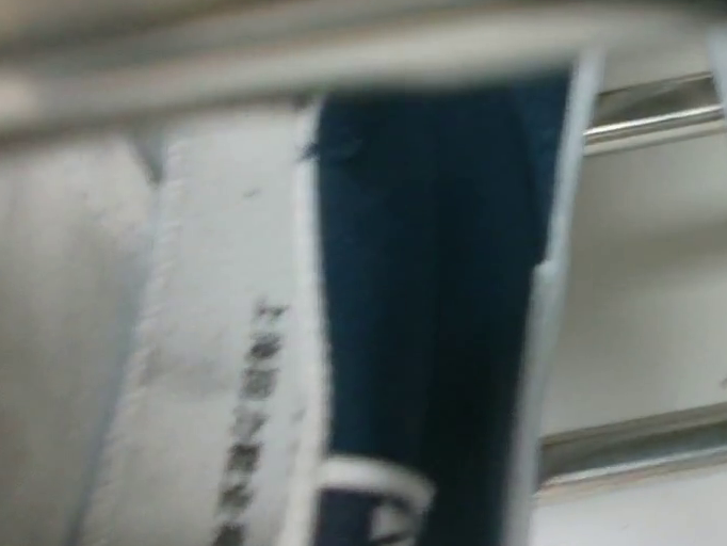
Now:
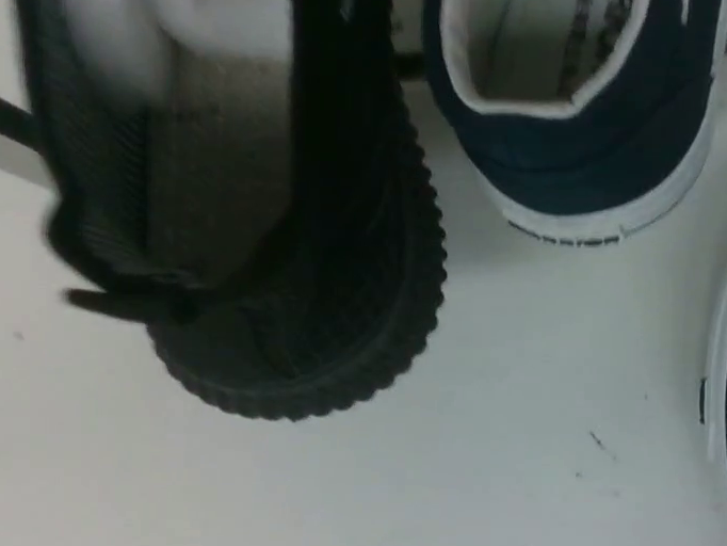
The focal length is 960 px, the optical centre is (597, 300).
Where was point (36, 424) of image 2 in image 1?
out of view
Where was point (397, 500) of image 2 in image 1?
out of view
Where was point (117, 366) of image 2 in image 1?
out of view
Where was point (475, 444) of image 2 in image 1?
out of view
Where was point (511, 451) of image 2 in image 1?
out of view
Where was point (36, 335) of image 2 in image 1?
out of view
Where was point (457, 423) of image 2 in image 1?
out of view
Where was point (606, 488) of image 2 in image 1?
out of view
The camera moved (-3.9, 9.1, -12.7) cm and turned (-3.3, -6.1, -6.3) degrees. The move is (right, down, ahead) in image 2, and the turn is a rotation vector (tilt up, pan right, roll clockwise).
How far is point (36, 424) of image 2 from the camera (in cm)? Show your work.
Match in image 1: out of view, so can't triangulate
Depth by eye ≈ 38.1 cm
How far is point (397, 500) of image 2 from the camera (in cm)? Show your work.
Match in image 1: out of view, so can't triangulate
Depth by eye ≈ 35.5 cm
